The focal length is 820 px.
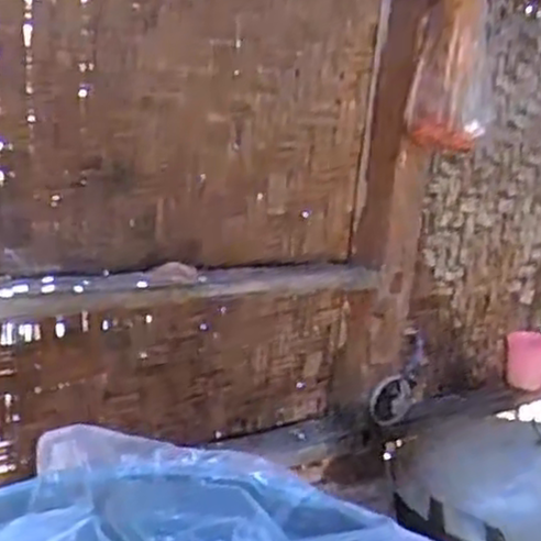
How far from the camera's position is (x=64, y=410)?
44.09 inches

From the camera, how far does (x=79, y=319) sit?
3.673 feet

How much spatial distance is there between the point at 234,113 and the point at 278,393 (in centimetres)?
49.2

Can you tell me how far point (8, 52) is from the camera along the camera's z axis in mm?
1037

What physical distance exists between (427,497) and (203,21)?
27.64 inches

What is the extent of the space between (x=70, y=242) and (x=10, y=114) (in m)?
0.179

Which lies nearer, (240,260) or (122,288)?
(122,288)

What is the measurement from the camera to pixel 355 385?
1.435 metres

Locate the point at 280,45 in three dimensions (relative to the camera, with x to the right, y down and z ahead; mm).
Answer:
(15, -329, 1213)

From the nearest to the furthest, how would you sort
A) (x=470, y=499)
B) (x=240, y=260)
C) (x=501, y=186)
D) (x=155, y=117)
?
(x=470, y=499) < (x=155, y=117) < (x=240, y=260) < (x=501, y=186)

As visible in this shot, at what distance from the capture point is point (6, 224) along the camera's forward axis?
104.8 centimetres

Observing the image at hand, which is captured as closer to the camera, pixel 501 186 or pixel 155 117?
pixel 155 117

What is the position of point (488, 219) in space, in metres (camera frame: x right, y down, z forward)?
(0.432, -0.101, 1.638)

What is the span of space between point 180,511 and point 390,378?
77.5 centimetres

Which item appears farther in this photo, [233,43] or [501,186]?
[501,186]

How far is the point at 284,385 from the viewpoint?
1.418 m

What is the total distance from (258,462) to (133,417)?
523 mm

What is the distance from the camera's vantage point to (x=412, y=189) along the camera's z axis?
4.273 ft

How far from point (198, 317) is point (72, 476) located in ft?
1.806

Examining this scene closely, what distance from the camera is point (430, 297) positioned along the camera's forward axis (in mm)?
1586

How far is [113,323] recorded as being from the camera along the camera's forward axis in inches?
45.24

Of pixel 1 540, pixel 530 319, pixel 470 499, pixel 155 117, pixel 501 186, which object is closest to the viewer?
pixel 1 540

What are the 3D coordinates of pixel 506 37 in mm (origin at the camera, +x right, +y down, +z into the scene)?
(446, -439, 1570)
